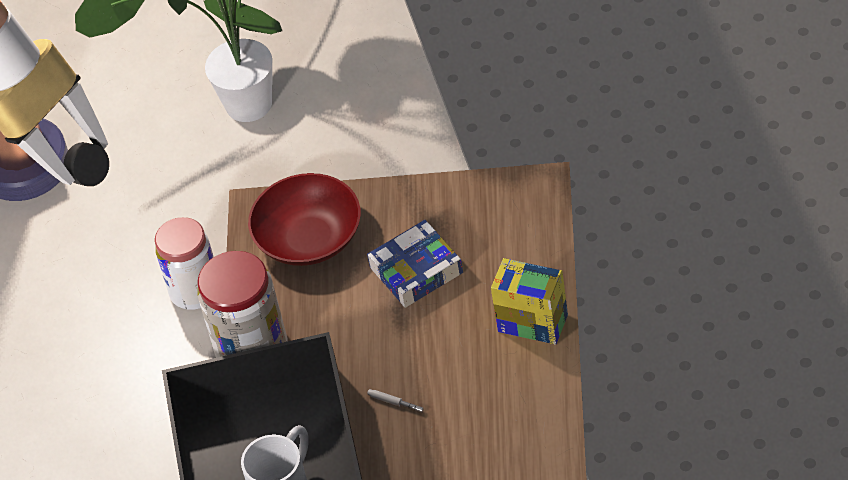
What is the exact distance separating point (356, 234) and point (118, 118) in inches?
15.11

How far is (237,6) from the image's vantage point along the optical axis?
3509 mm

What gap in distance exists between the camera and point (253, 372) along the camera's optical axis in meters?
3.275

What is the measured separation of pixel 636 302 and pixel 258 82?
1121mm

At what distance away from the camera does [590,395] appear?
433.6cm

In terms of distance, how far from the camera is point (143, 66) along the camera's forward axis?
11.979 feet

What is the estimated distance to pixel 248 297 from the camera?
10.538 feet

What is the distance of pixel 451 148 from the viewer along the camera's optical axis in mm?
3502

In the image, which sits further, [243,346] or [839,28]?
[839,28]

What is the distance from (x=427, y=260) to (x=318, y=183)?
19.1cm

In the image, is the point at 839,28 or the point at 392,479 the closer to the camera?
the point at 392,479

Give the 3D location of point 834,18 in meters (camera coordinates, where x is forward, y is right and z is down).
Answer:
(4.759, 0.701, -0.378)

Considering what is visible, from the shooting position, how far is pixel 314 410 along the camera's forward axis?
3273 mm

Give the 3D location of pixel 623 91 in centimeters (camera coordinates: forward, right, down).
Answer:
(471.3, 33.7, -25.1)

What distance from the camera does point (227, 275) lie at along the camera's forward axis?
323.6 cm

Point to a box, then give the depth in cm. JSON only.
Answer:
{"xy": [529, 301], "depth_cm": 324.1}

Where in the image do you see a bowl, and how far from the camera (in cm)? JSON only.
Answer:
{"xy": [304, 219], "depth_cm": 345.2}

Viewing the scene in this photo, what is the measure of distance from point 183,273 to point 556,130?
4.788 ft

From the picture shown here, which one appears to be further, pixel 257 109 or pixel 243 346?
pixel 257 109
